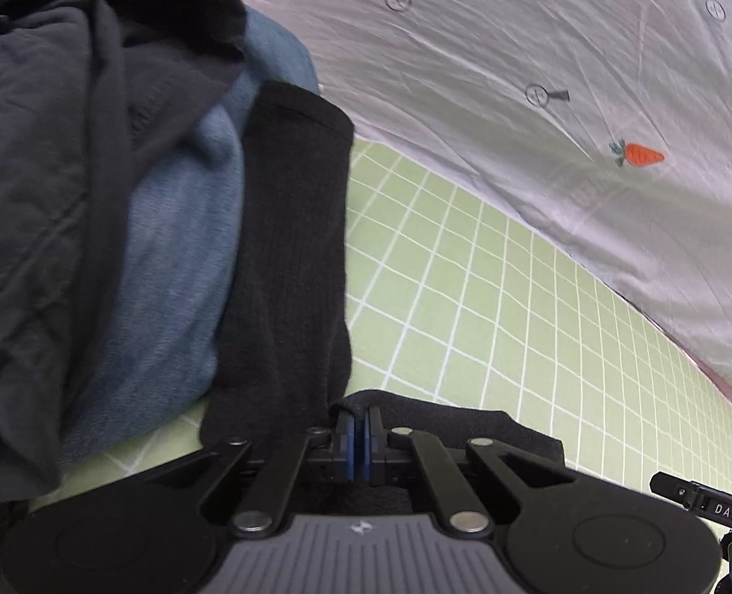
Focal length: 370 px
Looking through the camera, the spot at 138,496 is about 2.3 in away.
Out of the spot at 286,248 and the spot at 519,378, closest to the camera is the spot at 286,248.
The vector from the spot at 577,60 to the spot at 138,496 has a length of 20.8 in.
